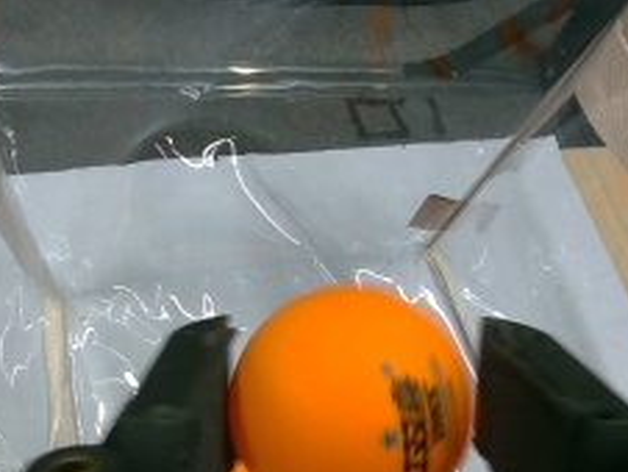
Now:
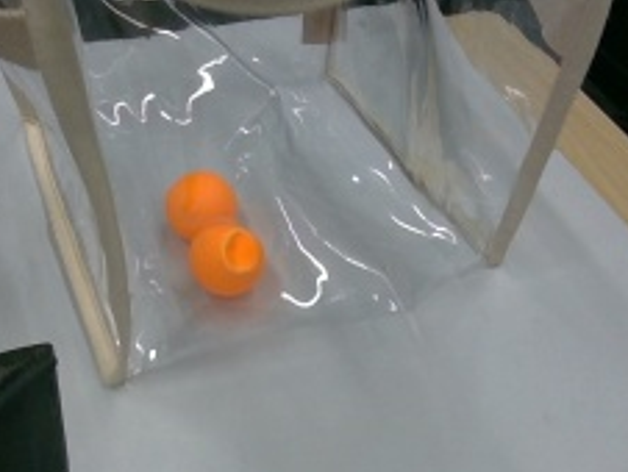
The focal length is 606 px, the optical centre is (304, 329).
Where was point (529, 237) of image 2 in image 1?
out of view
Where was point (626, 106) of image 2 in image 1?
out of view
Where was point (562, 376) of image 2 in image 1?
out of view
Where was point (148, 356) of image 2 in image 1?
out of view
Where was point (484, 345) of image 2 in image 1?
out of view
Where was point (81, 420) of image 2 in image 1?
out of view
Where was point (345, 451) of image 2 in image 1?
out of view
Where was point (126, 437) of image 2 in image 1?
out of view
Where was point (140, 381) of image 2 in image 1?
out of view
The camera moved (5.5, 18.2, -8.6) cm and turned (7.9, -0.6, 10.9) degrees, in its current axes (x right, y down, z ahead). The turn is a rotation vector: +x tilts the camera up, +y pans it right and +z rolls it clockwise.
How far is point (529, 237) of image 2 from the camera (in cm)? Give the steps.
Match in image 1: out of view, so can't triangulate
Estimated depth ≈ 38.6 cm
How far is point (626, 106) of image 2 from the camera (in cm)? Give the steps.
Match in image 1: out of view, so can't triangulate
Estimated depth ≈ 145.6 cm
